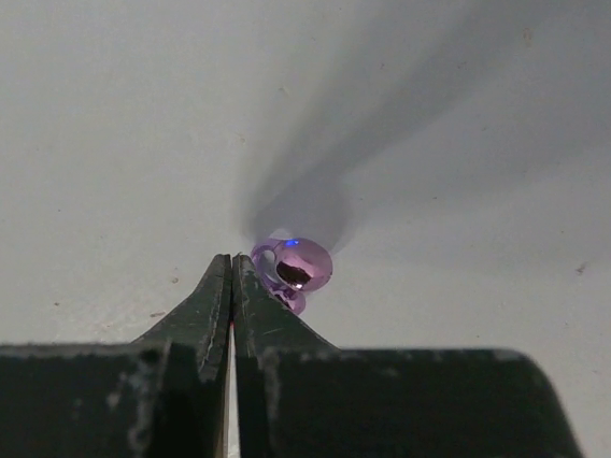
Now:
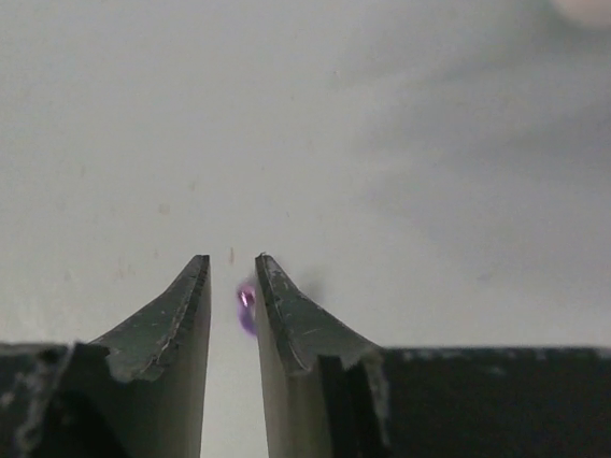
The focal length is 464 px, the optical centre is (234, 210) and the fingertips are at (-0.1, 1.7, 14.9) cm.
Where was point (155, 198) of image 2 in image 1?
[157, 272]
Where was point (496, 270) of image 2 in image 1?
[595, 258]
